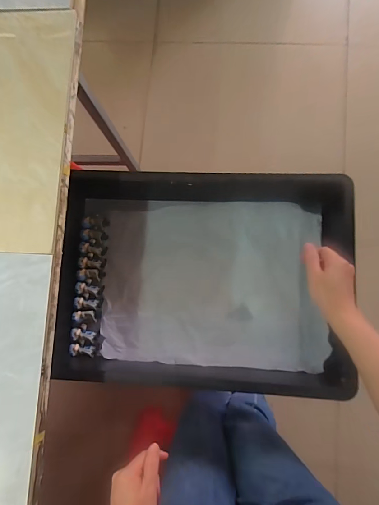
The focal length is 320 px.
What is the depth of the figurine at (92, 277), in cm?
72.4
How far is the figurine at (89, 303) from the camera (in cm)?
70.8
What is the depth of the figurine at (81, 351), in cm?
69.0
